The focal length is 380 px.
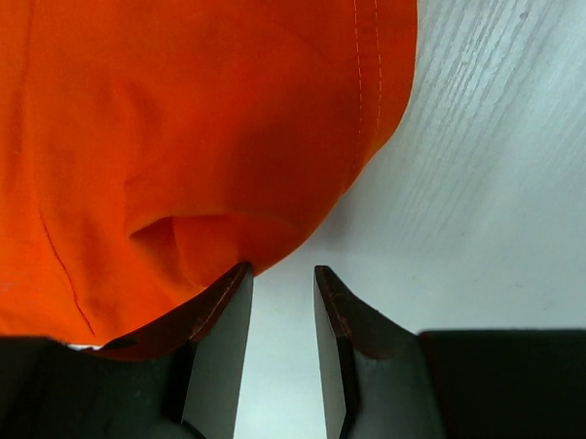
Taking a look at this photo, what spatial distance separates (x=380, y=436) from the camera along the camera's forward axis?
54 millimetres

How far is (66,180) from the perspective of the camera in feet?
0.495

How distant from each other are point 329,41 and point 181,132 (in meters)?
0.058

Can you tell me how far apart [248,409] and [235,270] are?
0.501 ft

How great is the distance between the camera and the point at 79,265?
6.58 inches

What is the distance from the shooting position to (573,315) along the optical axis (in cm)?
16.1

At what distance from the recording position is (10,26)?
4.93 inches

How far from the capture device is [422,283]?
16.4cm

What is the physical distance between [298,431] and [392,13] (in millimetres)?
248

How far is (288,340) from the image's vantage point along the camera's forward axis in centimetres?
19.8

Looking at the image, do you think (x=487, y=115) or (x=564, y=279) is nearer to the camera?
(x=487, y=115)

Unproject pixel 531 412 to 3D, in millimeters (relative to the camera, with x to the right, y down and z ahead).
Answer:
(19, 15, 30)

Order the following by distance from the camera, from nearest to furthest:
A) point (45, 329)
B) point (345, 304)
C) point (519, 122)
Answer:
point (345, 304) → point (519, 122) → point (45, 329)

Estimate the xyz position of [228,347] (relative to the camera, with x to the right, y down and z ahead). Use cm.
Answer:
(-1.9, 3.7, 10.8)

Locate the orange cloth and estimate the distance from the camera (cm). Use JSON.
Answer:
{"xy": [184, 135], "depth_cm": 13.2}

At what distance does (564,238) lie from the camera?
5.56 inches

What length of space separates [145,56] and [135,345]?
0.312 feet

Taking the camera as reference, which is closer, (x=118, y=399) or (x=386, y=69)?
(x=118, y=399)
